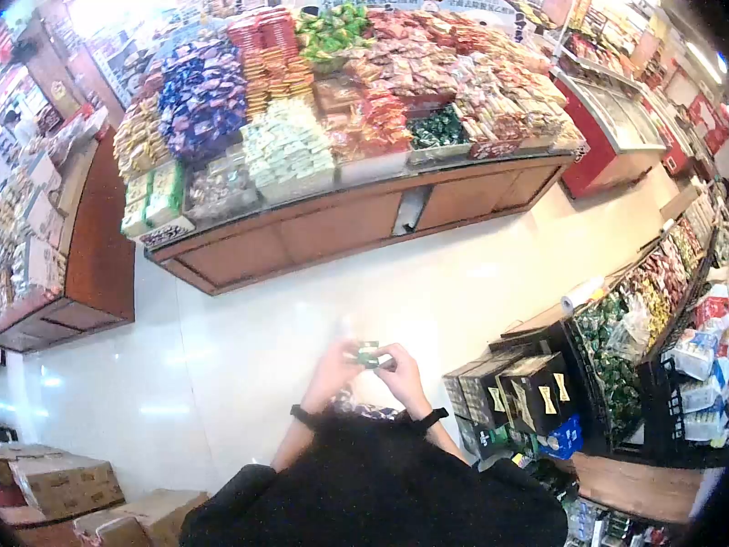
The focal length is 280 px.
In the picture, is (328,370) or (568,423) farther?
(568,423)

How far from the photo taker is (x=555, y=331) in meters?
0.902

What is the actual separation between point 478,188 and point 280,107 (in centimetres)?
115.2

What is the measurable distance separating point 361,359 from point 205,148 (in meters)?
0.978

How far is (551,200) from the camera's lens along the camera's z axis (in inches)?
77.86

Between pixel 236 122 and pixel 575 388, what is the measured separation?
163.0 centimetres

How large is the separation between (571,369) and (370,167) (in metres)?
1.110

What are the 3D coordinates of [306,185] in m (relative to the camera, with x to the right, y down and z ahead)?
(-0.217, -0.334, 1.004)

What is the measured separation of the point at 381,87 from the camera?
918 millimetres

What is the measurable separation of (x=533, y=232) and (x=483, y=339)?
99.3 centimetres

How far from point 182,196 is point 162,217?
0.384ft

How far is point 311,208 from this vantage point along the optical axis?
1.225 metres

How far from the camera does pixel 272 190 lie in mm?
951

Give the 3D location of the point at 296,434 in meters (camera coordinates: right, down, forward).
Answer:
(-0.115, 0.283, 0.423)

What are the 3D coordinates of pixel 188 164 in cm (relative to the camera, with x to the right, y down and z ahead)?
(-72.7, -45.6, 92.9)

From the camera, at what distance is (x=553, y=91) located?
101.6cm

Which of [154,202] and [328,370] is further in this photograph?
[154,202]

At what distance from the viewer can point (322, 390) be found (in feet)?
1.549

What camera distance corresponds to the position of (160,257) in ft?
3.491

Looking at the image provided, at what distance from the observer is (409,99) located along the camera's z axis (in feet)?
3.179
